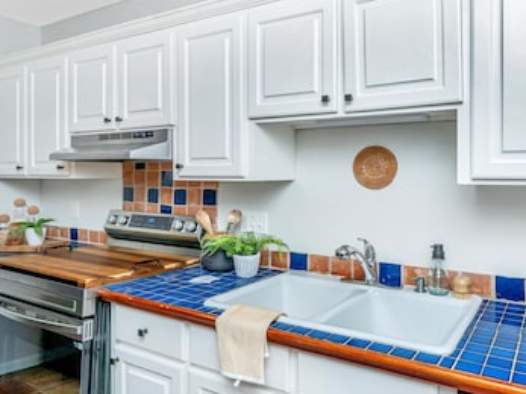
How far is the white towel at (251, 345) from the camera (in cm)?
139.4
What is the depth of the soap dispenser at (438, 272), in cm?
173.3
